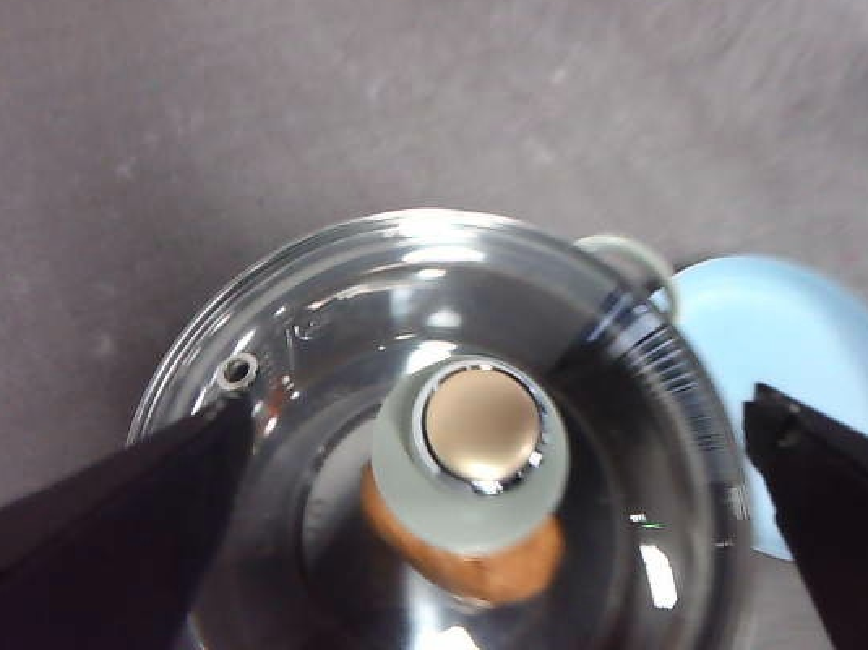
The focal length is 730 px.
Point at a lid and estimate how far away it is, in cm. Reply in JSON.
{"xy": [495, 464], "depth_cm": 24.4}
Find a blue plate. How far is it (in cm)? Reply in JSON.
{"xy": [761, 318], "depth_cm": 51.3}
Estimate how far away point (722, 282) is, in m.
0.52
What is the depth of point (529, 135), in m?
0.58
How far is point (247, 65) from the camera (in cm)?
56.3
